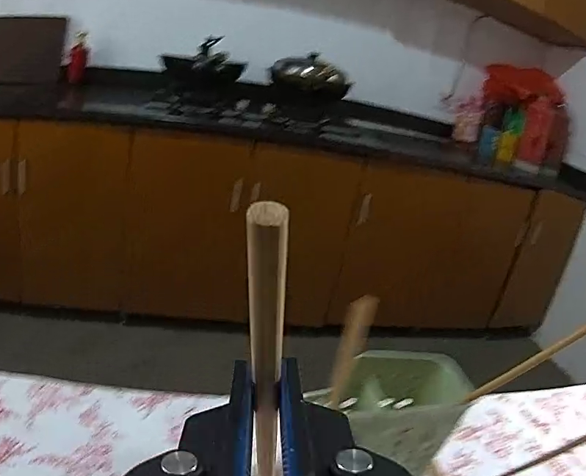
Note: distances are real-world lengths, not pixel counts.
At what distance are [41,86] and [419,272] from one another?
5.369ft

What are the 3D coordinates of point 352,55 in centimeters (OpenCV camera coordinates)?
(26.6, -79.3, 185.0)

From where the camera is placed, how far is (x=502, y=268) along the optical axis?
1758 mm

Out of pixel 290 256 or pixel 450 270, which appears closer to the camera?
pixel 290 256

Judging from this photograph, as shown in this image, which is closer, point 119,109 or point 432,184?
point 119,109

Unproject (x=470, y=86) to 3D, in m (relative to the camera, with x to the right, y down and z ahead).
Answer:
(0.868, -0.742, 2.007)

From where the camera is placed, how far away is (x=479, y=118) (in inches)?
77.40

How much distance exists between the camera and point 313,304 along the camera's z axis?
1.641 meters

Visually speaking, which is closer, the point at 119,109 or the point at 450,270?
the point at 119,109

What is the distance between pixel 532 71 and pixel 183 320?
1.973 meters

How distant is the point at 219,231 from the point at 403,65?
1159mm

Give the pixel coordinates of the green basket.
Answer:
(404, 408)

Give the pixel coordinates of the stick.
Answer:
(266, 297)

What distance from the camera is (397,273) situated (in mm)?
1660

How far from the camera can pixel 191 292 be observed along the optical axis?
1.517 metres

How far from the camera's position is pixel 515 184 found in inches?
63.57

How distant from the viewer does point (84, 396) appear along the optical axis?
397 millimetres

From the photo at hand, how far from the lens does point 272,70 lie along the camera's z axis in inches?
61.24

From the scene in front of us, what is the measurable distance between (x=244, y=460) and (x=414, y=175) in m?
1.520
